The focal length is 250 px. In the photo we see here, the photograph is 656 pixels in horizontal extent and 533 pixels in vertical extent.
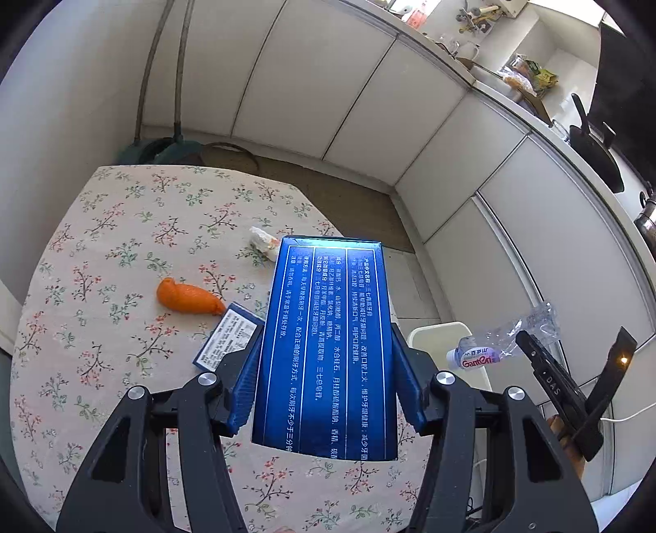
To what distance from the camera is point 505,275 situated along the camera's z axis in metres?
0.636

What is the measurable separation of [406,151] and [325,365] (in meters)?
1.141

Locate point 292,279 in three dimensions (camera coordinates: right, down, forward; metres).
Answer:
(-0.017, 0.005, 0.121)

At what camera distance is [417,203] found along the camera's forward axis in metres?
1.039

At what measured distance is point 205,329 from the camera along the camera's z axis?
276mm

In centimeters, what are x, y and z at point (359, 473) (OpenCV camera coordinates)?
(4.0, 26.4, 24.4)

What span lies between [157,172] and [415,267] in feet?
3.139

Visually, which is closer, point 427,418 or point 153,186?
point 427,418

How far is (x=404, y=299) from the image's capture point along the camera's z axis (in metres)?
0.874

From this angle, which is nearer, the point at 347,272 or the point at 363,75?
the point at 347,272

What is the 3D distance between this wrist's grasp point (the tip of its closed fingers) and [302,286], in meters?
0.031

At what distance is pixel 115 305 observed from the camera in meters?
0.228

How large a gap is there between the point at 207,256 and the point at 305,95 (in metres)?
0.748

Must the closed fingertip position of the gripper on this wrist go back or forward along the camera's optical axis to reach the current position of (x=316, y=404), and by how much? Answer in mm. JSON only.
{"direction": "back", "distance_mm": 45}

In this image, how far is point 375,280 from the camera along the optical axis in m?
0.121

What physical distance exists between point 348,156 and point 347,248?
3.312ft

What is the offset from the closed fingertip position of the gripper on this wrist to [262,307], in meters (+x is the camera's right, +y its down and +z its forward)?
(-0.088, 0.018, 0.200)

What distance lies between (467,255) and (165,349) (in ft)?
2.864

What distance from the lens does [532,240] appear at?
55.9cm

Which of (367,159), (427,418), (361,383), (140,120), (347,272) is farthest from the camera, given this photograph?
(367,159)

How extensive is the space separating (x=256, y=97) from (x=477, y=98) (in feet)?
2.850

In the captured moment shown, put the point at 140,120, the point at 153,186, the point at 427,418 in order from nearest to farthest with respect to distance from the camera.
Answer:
the point at 427,418
the point at 153,186
the point at 140,120

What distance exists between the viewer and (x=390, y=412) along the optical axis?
84 mm

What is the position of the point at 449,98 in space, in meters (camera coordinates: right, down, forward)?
(0.511, -0.711, 0.791)

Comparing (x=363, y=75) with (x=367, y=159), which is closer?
(x=363, y=75)

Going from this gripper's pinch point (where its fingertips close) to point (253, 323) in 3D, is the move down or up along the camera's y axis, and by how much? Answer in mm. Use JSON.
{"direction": "down", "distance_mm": 32}

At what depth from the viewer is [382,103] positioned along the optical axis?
815 mm
